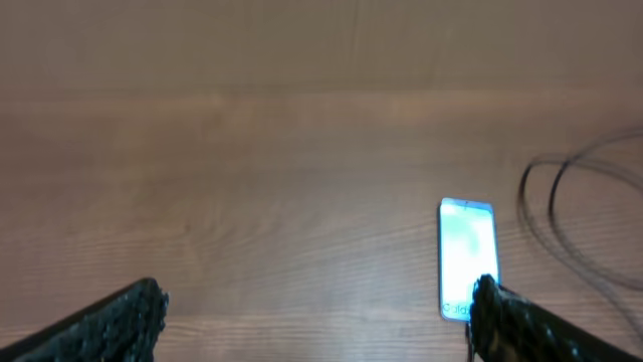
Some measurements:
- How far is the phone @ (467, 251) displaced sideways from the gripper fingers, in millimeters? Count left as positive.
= -194
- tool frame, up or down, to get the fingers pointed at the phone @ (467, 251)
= down
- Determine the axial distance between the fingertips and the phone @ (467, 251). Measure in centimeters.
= 27.9
